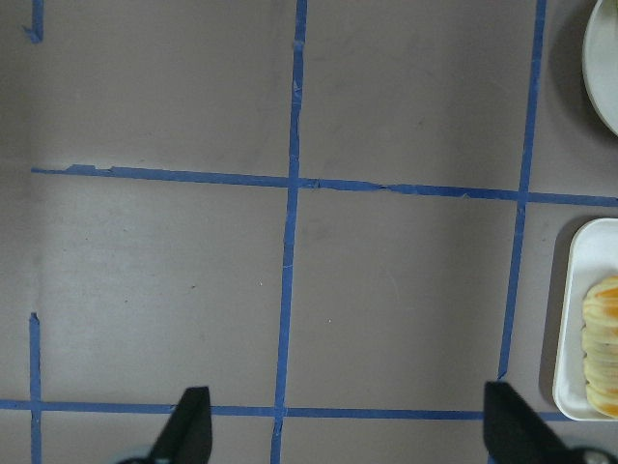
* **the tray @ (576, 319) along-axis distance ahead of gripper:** 315mm
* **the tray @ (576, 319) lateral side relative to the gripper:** Right
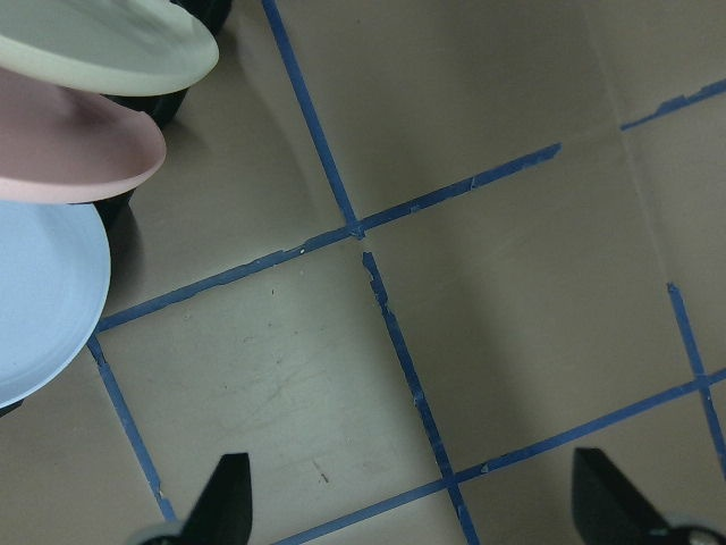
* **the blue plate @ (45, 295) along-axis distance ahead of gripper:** 265mm
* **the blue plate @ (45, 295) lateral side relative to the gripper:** Left
